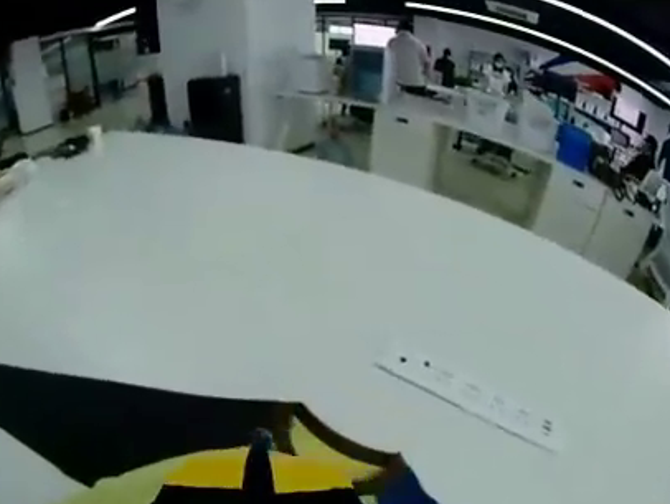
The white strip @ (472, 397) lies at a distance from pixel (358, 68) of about 86.4 in.
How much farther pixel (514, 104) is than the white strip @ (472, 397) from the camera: 57.3 in.
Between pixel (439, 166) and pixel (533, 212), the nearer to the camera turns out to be pixel (533, 212).
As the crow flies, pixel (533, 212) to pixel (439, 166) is 34.7 in.
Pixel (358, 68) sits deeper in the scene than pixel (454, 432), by 68.7 in.
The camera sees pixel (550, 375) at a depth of 17.0 in.
